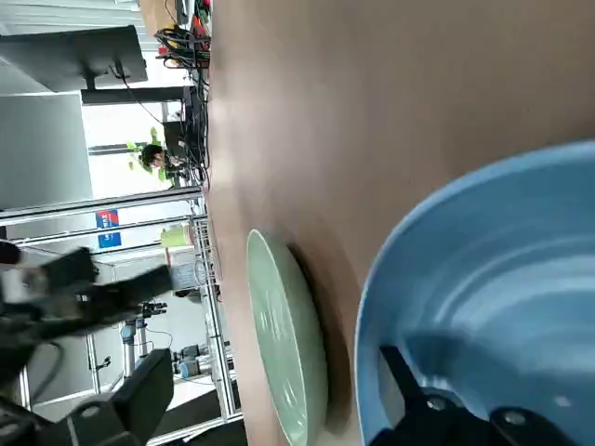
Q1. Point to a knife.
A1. The camera can't see the knife from here.

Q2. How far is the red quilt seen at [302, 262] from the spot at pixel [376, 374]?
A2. I can't answer that: there isn't a red quilt in the photo.

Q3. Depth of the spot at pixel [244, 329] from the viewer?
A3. It's roughly 83.2 centimeters from the lens.

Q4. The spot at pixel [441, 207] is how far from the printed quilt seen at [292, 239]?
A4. I can't spot any printed quilt.

